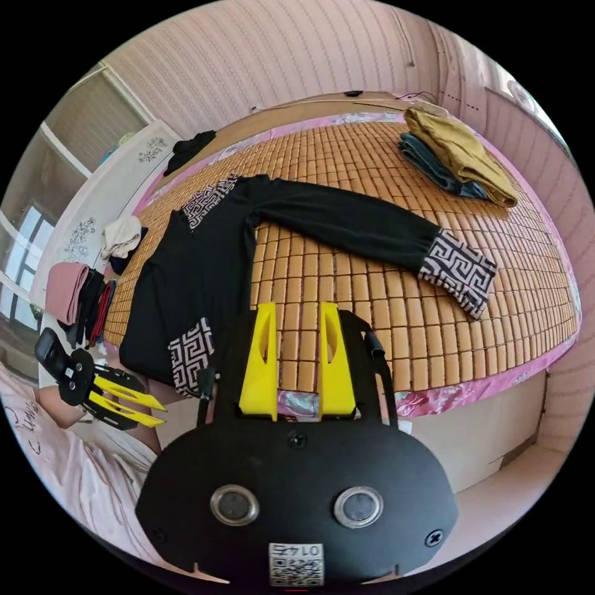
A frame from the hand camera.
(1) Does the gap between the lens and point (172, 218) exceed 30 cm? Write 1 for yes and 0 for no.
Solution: 1
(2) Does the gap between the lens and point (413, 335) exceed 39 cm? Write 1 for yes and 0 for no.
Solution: 0
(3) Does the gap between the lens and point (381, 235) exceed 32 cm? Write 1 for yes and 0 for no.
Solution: 0
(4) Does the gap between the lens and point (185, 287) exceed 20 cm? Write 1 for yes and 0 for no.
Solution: 1
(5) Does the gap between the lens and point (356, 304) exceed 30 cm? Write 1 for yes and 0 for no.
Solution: 0
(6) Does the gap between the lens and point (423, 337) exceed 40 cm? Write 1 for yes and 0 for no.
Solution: 0
